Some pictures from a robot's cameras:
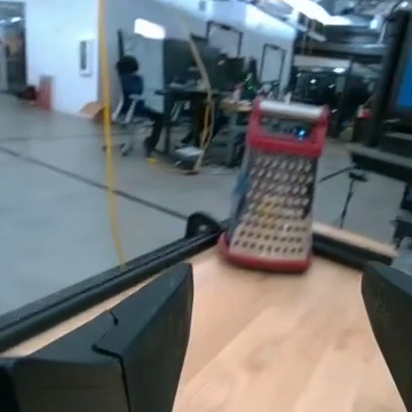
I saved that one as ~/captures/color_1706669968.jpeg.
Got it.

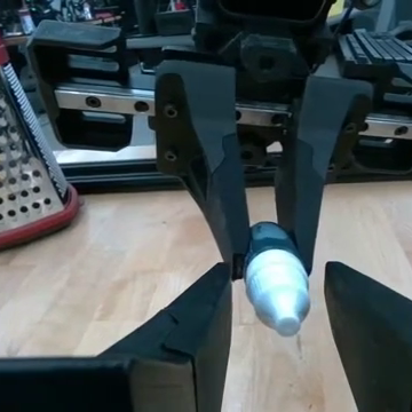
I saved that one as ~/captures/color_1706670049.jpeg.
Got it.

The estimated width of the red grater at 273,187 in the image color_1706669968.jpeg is 11.6 cm.
